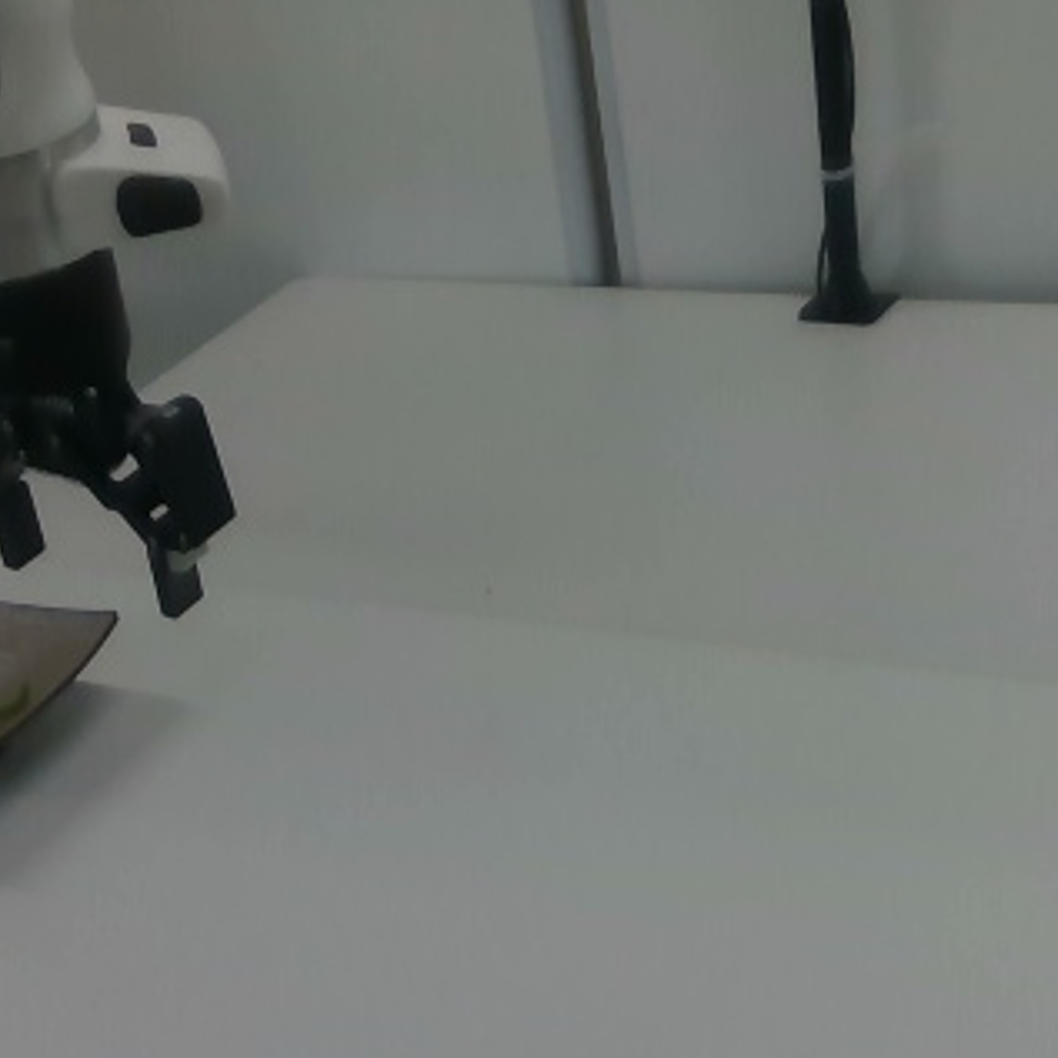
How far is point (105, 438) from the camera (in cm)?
84.2
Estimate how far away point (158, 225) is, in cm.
79.5
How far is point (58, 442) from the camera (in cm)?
84.4
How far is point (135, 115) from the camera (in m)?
0.818
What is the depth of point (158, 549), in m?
0.865
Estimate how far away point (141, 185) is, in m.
0.783
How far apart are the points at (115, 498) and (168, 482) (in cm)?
3.1
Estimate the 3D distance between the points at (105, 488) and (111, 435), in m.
0.024
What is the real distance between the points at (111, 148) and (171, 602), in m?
0.199
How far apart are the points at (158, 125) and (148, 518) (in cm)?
16.0
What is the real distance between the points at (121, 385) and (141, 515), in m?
0.055
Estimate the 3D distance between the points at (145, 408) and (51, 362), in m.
0.043
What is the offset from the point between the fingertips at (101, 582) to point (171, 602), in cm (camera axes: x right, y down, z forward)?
3.8, 1.1, -3.2
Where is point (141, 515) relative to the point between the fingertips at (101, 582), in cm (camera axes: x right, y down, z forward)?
3.1, -2.4, -6.2
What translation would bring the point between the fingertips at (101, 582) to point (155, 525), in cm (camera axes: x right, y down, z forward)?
3.7, -2.0, -6.1
